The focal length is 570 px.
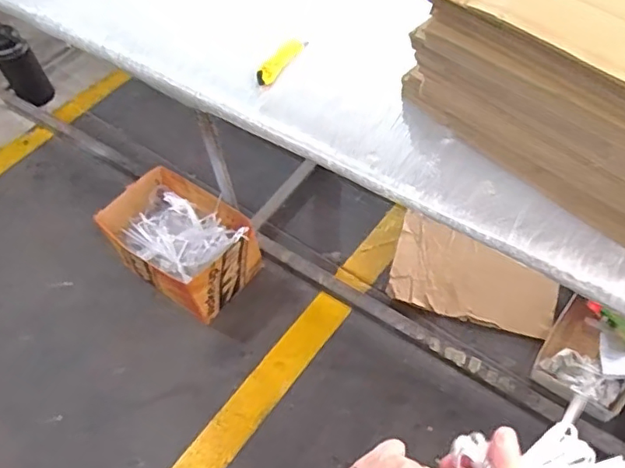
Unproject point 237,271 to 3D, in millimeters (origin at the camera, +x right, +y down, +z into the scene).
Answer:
(-205, 104, 1581)

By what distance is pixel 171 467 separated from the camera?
1406 millimetres

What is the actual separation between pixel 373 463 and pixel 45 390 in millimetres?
1411

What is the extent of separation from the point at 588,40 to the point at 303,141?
20.35 inches

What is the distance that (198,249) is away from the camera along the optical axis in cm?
162.9

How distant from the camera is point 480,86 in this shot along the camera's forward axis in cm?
79.1

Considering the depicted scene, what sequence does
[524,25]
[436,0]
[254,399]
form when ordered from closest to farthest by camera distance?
[524,25] < [436,0] < [254,399]

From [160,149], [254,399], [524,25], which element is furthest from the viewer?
[160,149]

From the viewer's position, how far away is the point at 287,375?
151.2 cm

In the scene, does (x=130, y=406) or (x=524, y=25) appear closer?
(x=524, y=25)

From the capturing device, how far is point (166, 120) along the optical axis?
1.803m

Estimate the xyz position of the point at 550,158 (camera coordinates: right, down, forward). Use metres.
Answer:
(0.332, -0.106, 0.774)

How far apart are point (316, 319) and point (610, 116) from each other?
3.519 feet

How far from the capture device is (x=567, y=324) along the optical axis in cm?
151.4

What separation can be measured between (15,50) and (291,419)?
1557mm

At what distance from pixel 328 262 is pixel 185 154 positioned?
60.2cm

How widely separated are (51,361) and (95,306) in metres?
0.186

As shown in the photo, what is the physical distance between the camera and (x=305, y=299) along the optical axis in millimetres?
1631

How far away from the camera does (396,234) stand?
173.7 cm

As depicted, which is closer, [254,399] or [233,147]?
[254,399]

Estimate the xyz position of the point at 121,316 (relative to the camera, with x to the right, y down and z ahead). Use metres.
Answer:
(-0.543, 0.234, 1.656)

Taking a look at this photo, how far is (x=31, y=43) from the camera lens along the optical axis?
211.7 centimetres
